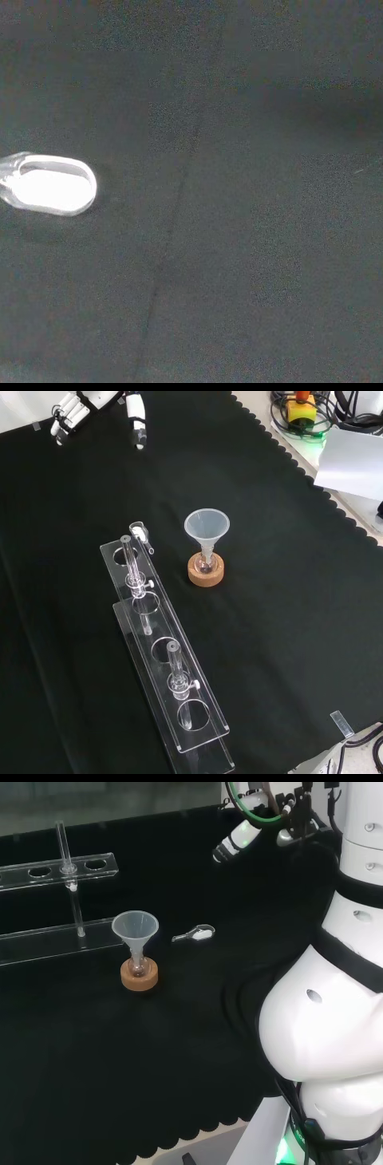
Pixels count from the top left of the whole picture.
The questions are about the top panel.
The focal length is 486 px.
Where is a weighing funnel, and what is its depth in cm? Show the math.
Pixel: (44, 184)
Edge pixels: (15, 207), (24, 152)
Apparent size = √((24 − 15)² + (207 − 152)²) = 56 px
Physical size ≈ 3.7 cm
Depth = focal length × physical size ÷ apparent size = 486 × 3.7 ÷ 56 = 32.1 cm
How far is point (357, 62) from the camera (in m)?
0.386
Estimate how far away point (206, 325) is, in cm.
29.0
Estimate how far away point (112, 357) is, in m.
0.279
